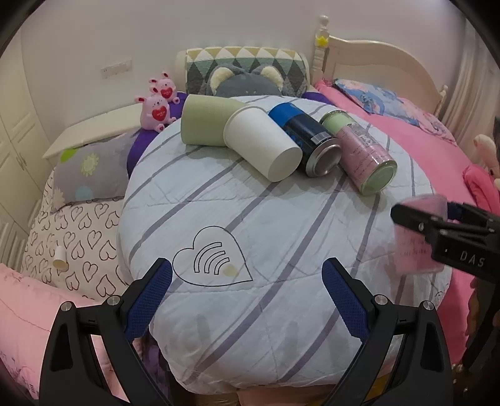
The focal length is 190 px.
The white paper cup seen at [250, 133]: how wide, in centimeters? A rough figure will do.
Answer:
It measures about 6cm.
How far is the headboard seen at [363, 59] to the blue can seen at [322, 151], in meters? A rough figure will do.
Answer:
Straight line: 1.38m.
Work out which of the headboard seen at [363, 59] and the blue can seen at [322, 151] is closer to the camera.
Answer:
That's the blue can.
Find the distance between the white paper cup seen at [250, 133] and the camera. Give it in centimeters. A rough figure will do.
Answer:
Roughly 21cm from the viewpoint.
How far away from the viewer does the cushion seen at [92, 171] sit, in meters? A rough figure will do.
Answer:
I'd estimate 0.69m.
